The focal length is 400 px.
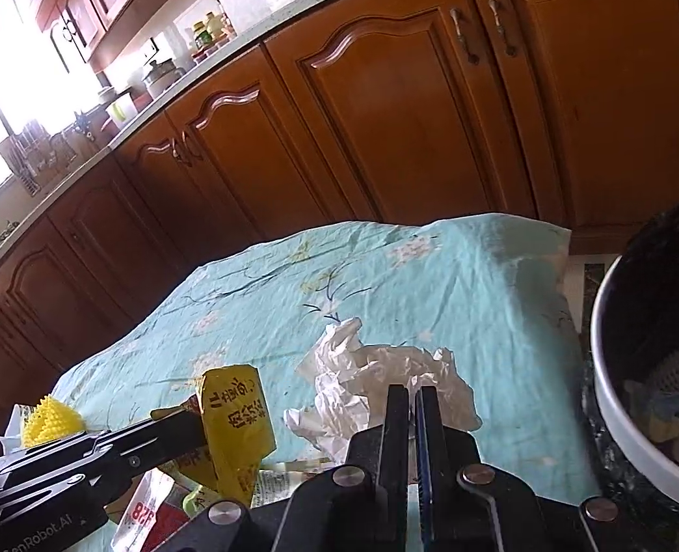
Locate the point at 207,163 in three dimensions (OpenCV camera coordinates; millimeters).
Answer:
(-409, -339, 1148)

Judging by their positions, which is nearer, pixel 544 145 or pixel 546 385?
pixel 546 385

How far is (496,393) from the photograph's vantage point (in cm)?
21.7

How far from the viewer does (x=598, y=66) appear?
1.688 feet

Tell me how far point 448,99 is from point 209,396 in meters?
0.715

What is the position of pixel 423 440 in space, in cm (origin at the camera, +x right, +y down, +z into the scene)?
(2.0, 4.2, 9.4)

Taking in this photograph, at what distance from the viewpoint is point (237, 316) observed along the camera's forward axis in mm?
444

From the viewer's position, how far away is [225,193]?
1207mm

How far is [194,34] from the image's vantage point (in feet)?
4.545

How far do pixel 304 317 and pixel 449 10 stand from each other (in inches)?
22.92

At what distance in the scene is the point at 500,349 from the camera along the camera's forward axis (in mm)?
238

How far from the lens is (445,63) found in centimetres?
65.3

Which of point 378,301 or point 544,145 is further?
point 544,145

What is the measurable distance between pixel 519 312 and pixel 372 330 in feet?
0.384

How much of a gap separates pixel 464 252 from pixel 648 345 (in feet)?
0.566

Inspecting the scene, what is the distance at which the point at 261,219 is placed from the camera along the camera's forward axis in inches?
48.07

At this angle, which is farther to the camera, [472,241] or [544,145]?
[544,145]
